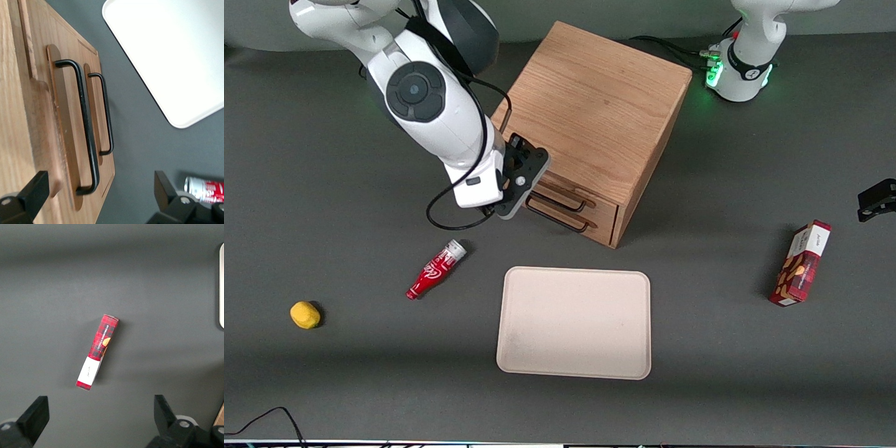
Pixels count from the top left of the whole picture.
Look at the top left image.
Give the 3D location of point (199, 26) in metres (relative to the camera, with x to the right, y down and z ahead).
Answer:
(0.209, -0.205, 0.428)

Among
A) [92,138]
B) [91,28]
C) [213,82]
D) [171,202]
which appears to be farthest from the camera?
[91,28]

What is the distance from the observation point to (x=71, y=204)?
0.217 meters

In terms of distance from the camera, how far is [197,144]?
0.457 m

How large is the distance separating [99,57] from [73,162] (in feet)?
1.097

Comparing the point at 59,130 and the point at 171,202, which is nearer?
the point at 171,202

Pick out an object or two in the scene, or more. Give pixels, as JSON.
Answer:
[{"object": "thin black wire handle", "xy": [85, 126]}]

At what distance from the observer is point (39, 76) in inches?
6.87

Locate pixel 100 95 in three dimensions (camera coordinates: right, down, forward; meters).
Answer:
(-0.026, -0.039, 0.409)

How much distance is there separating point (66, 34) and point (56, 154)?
0.175 metres

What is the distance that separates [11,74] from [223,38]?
18.12 inches

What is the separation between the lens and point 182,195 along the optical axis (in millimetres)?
100

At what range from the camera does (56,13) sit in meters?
0.238

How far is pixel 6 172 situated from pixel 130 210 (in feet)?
1.426

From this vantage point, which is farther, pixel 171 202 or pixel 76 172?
pixel 76 172

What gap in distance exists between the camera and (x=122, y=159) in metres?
0.501

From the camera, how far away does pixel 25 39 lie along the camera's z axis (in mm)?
166

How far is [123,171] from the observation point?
504 millimetres
